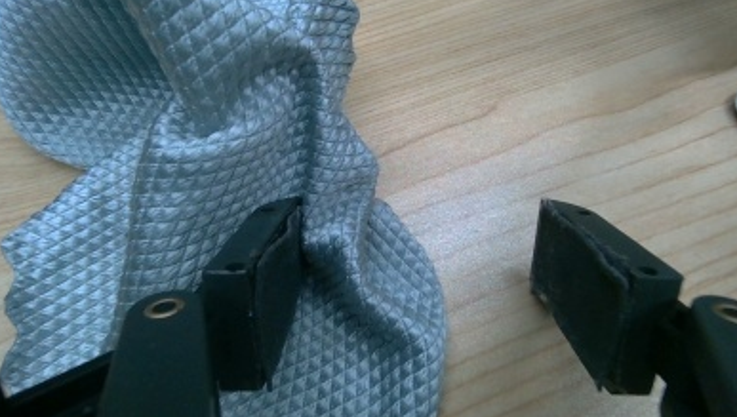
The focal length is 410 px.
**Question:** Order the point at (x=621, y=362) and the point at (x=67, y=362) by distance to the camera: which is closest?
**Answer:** the point at (x=621, y=362)

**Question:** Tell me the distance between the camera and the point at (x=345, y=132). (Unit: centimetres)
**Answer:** 9.9 cm

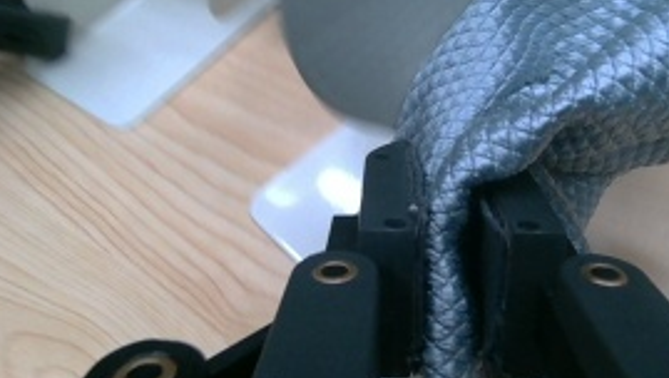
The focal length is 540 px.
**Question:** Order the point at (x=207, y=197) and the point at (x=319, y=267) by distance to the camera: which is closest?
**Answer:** the point at (x=319, y=267)

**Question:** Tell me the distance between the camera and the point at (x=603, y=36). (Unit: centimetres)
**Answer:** 8.8 cm

